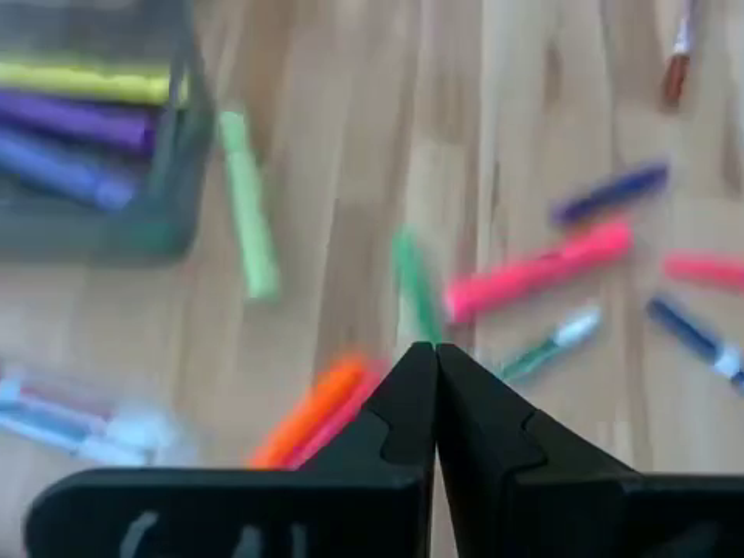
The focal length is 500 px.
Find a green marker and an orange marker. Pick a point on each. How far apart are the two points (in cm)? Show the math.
Green marker: pixel (242, 168), depth ≈ 28.8 cm
Orange marker: pixel (332, 392), depth ≈ 25.8 cm
Gap across the image ≈ 13.5 cm
Depth gap = 28.8 − 25.8 = 3.0 cm
Total distance = √(gap across the image² + depth gap²) = √(13.5² + 3.0²) = 13.8 cm
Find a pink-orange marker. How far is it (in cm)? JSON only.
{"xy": [482, 292], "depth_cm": 28.0}
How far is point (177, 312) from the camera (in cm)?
27.3
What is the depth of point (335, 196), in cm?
30.1
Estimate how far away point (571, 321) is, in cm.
28.7
